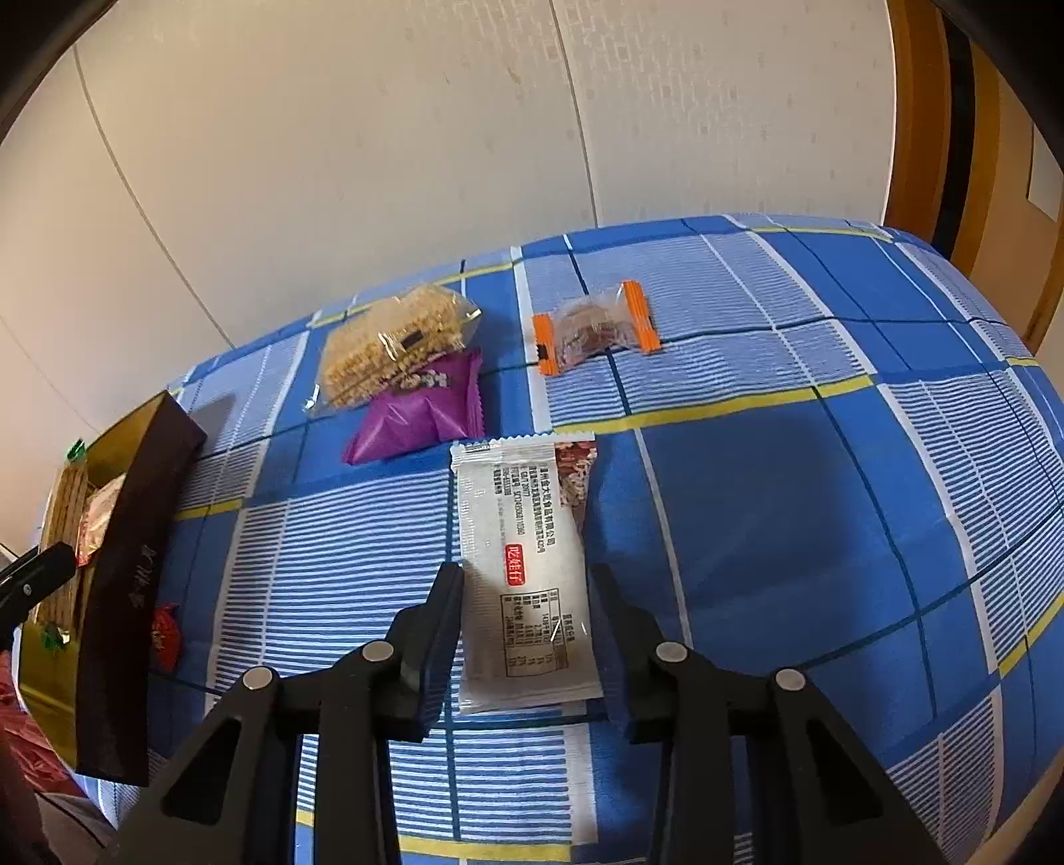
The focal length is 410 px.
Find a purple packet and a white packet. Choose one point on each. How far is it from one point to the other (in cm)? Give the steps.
Purple packet: at (433, 404), depth: about 16.3 cm
White packet: at (526, 620), depth: about 10.7 cm
Difference in the image plane: about 7.7 cm
Depth difference = 16.3 - 10.7 = 5.6 cm
Distance = sqrt(difference in the image plane^2 + depth difference^2) = sqrt(7.7^2 + 5.6^2) = 9.5 cm
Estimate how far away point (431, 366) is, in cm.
17.2
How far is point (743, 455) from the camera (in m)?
0.145
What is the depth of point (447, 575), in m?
0.108
